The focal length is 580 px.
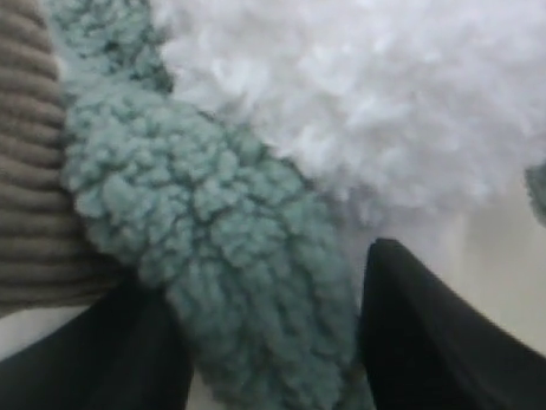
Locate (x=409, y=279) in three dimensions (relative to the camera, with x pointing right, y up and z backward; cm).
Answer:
(2.3, -1.2, -9.7)

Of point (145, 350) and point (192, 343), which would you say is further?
point (192, 343)

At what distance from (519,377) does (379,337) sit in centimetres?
3.9

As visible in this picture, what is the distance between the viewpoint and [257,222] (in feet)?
0.321

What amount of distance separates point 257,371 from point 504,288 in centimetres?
18.3

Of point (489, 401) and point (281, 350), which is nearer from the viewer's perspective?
point (489, 401)

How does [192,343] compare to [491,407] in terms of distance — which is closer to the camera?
[491,407]

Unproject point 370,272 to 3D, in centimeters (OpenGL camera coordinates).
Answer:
(1.8, -1.3, -11.1)

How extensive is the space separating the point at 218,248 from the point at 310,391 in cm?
3.4

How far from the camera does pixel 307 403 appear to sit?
4.35 inches

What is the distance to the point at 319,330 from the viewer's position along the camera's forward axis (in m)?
0.108

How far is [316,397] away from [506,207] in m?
0.200

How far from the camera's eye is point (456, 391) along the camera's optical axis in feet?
0.216

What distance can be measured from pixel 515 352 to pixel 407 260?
0.031 meters

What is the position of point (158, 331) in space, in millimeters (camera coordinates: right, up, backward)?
(-17, -19, -89)

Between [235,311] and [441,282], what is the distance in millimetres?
34

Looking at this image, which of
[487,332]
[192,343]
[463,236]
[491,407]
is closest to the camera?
[491,407]

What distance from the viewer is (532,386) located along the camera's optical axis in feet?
0.217

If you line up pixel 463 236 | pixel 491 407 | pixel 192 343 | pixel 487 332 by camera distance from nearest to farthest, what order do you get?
pixel 491 407 → pixel 487 332 → pixel 192 343 → pixel 463 236

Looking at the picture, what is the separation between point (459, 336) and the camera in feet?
0.262

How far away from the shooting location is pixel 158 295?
92 mm

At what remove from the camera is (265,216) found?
0.099m

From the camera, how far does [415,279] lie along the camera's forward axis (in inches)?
3.83
